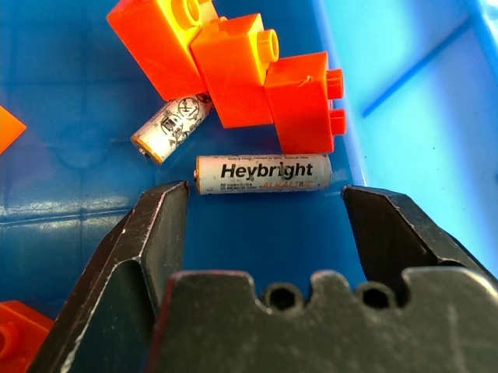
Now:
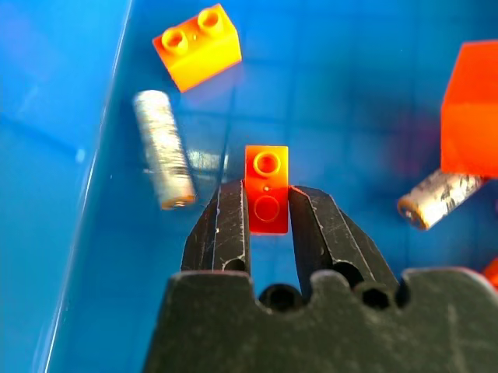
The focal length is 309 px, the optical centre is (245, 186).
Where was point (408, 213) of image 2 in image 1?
[140, 150]
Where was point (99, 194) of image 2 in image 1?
out of view
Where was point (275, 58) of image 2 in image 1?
out of view
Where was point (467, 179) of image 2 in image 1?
[184, 103]
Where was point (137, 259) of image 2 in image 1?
out of view
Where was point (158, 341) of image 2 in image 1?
on the gripper
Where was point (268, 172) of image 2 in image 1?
out of view
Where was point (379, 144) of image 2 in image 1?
[114, 93]
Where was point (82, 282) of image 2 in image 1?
out of view
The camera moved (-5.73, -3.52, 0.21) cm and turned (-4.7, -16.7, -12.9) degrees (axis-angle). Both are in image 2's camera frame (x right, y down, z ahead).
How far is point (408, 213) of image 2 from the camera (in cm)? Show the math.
Same point in image 1: (140, 150)
Lens distortion: small
With the camera's turn undone = (140, 150) rotated by (4.7, 16.7, 12.9) degrees = (245, 114)
Disparity in x = 245 - 408 = -163 px
Pixels from centre = 245 - 245 = 0 px
Depth = (focal length * move right - pixels from centre * move ahead) / disparity = (309 * (-5.73) - 0 * 0.21) / (-163) = (-1770.57 - 0) / (-163) = -1770.57 / (-163) = 10.9 cm
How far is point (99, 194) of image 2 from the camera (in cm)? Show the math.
Same point in image 1: out of view, so can't triangulate
Depth by eye ~ 11.8 cm
